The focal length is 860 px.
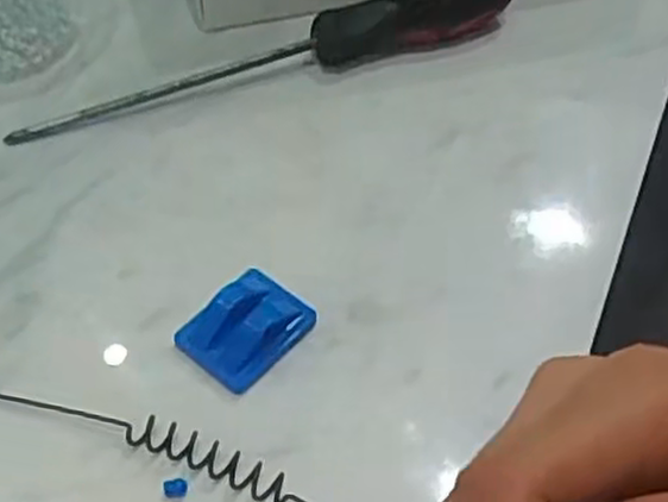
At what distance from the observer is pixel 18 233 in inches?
13.52

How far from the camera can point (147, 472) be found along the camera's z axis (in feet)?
0.92

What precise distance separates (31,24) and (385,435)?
260 mm

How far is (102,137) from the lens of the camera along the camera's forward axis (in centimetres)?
37.5

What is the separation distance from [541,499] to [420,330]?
7.01 inches

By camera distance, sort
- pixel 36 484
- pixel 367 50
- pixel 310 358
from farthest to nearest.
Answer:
pixel 367 50 > pixel 310 358 > pixel 36 484

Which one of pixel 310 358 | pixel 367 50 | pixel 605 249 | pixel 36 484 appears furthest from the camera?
pixel 367 50

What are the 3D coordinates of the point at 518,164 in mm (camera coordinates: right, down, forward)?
(79, -36, 389)

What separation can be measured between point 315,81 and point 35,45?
0.13 meters

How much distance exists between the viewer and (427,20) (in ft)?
1.36

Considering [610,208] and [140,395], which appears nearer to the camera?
[140,395]

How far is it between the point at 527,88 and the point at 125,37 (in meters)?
0.19

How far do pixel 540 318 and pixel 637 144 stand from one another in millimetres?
105

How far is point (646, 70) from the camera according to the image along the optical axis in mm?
428

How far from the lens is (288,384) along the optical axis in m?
0.31

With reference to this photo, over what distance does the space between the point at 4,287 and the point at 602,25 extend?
31.1 centimetres

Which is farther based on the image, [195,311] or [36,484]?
[195,311]

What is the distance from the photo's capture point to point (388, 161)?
15.00 inches

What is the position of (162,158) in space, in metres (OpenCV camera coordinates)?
(-0.074, -0.040, 0.373)

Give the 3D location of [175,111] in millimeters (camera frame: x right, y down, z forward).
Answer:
(-71, -62, 388)

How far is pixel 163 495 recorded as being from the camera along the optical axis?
0.28 metres

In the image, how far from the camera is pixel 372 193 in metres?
0.37

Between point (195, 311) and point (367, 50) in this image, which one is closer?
point (195, 311)
